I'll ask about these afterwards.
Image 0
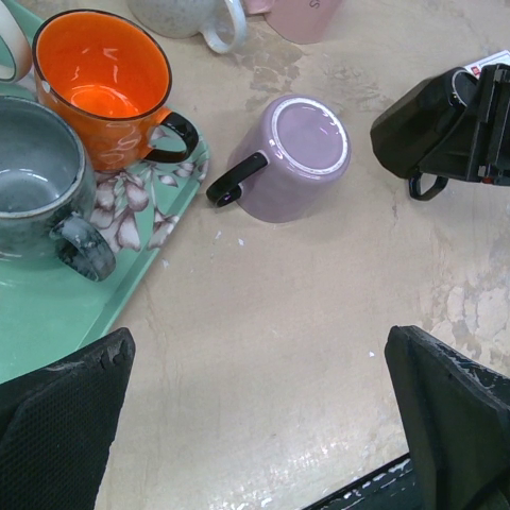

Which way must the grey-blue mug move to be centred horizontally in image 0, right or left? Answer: Right.
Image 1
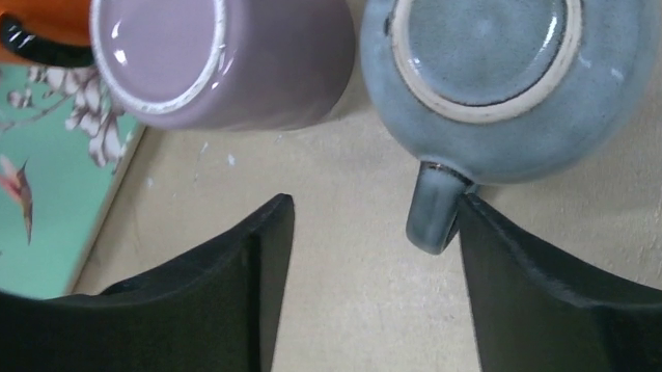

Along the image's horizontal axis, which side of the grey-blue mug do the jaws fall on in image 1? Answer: Left.
